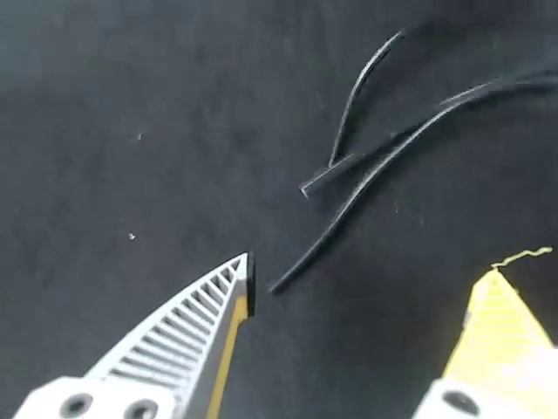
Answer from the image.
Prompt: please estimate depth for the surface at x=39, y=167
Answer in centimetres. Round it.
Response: About 21 cm.

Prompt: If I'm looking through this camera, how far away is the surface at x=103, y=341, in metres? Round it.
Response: About 0.18 m.

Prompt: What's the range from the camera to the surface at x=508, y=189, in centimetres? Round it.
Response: About 15 cm.

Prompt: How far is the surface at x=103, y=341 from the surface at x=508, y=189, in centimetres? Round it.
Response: About 18 cm.

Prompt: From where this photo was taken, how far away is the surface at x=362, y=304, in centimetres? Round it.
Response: About 15 cm.

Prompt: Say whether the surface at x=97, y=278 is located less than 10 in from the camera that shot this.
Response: Yep.

